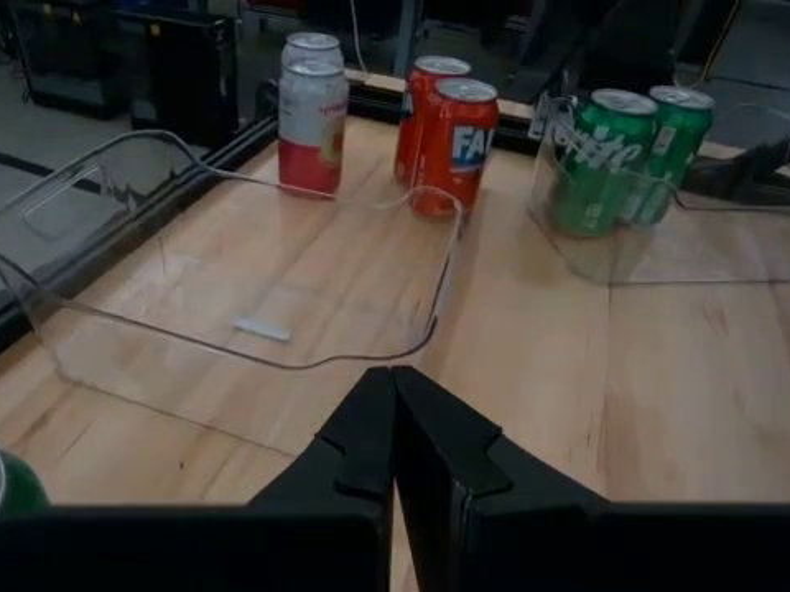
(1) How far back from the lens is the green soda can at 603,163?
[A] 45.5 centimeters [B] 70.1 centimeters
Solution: [A]
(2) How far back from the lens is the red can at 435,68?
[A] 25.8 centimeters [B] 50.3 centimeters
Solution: [B]
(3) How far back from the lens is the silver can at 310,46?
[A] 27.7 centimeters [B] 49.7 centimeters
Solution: [B]
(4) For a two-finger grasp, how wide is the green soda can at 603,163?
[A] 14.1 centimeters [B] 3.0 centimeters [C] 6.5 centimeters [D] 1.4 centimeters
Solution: [C]
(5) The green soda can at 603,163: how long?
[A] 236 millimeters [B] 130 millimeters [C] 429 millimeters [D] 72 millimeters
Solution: [B]
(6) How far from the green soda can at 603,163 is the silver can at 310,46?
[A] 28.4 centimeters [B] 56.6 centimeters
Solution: [A]
